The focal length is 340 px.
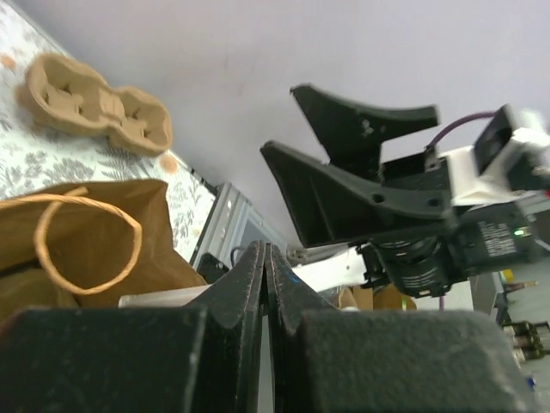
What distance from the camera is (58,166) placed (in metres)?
0.48

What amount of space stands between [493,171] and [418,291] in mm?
131

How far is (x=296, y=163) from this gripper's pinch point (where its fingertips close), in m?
0.09

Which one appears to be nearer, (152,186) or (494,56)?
(152,186)

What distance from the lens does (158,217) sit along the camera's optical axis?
0.921 feet

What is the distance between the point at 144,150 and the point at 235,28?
0.24 metres

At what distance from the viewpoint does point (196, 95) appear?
2.010 ft

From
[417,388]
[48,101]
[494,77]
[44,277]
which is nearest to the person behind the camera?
[417,388]

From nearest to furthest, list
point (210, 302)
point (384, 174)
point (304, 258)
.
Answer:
point (210, 302) < point (384, 174) < point (304, 258)

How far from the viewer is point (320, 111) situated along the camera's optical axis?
291 mm

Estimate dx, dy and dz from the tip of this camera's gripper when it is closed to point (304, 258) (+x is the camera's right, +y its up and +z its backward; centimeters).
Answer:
(9.0, -10.2, -67.7)

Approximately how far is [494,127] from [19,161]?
1.738 feet

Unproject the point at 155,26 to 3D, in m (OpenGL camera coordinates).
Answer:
(-0.181, 0.293, -0.535)

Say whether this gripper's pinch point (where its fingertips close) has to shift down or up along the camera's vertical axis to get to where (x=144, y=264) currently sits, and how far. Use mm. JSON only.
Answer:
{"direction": "down", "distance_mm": 28}

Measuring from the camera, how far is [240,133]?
0.66 m

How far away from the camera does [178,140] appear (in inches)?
27.22

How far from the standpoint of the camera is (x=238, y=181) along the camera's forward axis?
75.5cm

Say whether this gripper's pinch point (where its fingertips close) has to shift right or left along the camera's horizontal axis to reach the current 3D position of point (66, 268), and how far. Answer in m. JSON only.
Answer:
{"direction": "left", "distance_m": 0.211}

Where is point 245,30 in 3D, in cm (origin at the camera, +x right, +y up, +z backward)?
(-3.6, 27.8, -52.0)

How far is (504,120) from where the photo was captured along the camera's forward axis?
0.23 metres

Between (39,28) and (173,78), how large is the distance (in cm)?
22.2

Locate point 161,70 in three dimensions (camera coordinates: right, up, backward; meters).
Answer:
(-0.188, 0.244, -0.587)

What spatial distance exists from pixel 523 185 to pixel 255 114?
1.568 feet

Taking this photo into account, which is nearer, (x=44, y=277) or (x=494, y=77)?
(x=44, y=277)

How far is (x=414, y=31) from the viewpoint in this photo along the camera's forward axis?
48.4 cm

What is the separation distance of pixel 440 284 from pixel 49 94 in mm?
544
